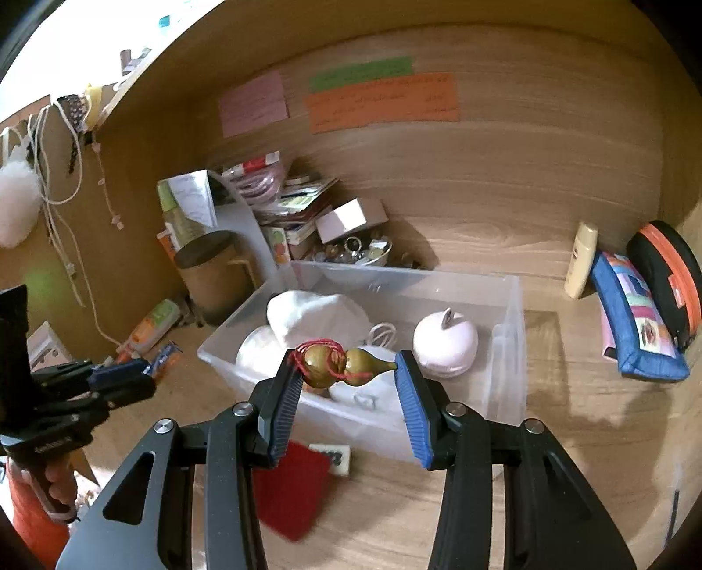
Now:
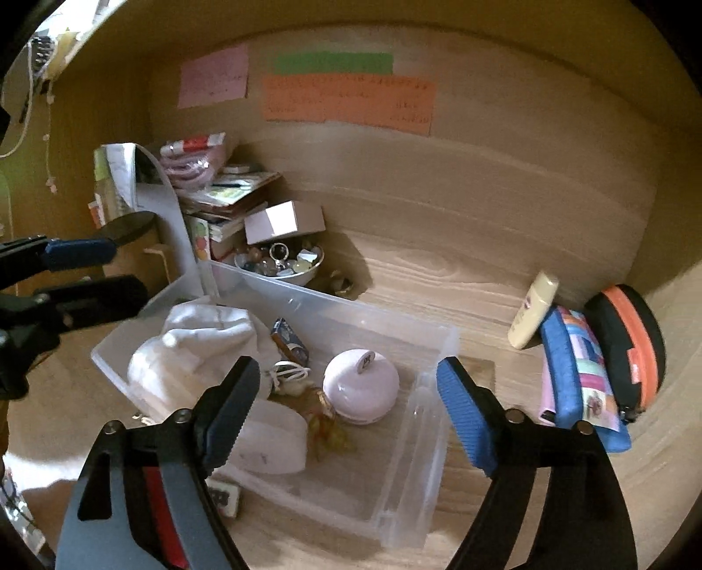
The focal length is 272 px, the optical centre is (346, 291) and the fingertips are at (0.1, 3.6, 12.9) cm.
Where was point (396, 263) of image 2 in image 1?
[455, 239]
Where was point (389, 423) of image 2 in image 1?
[474, 373]
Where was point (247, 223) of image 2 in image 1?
[319, 225]
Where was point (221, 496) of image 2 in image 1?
[335, 456]
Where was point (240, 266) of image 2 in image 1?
[321, 261]
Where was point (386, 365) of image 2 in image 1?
[465, 320]
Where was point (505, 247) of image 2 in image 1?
[545, 206]
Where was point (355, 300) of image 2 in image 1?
[428, 271]
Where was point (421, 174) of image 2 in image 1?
[460, 155]
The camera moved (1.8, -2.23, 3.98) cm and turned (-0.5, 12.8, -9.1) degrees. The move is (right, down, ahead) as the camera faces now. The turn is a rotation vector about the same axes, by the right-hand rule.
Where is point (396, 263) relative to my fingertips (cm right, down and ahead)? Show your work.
Same point in image 1: (455, 239)
Lens distortion: too large to triangulate
Estimated depth ≈ 34.0 cm
Right of the camera = (x - centre x) · depth / focal length = (396 - 346) · 34.0 / 272 = 6.2 cm
Down from the camera = (y - centre y) · depth / focal length = (263 - 291) · 34.0 / 272 = -3.5 cm
From the fingertips = (right, down, depth) - fingertips = (6.2, -3.5, 34.0) - (0.1, 3.6, 12.9) = (6.1, -7.1, 21.1) cm
Between the fingers? no
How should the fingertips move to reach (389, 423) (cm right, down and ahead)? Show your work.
Same point in image 1: (474, 373)
Lens distortion: noticeable, but triangulation still works here
Without the rotation = (474, 373) rotated by (0.5, -12.8, 9.1) degrees = (393, 378)
Parallax in y = 378 - 423 = -45 px
Pixels from centre = 378 - 291 = 87 px
Depth = (focal length · move down - pixels from centre · move ahead) / parallax = (272 · (-2.23) - 87 · 3.98) / (-45) = (-606.56 - 346.26) / (-45) = -952.82 / (-45) = 21.2 cm
Right of the camera ≈ 3.7 cm
Down from the camera ≈ 11.4 cm
From the fingertips = (right, down, depth) - fingertips = (3.7, 11.4, 21.2) - (0.1, 3.6, 12.9) = (3.6, 7.8, 8.3) cm
Between the fingers? no
